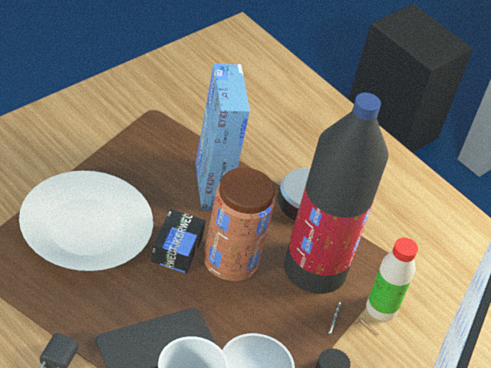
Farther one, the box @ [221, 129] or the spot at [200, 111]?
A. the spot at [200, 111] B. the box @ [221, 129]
A. the spot at [200, 111]
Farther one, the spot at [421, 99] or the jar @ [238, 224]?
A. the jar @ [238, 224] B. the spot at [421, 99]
B. the spot at [421, 99]
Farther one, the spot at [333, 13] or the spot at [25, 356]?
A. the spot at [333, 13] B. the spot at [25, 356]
A. the spot at [333, 13]
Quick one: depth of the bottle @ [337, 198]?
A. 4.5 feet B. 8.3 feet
A. 4.5 feet
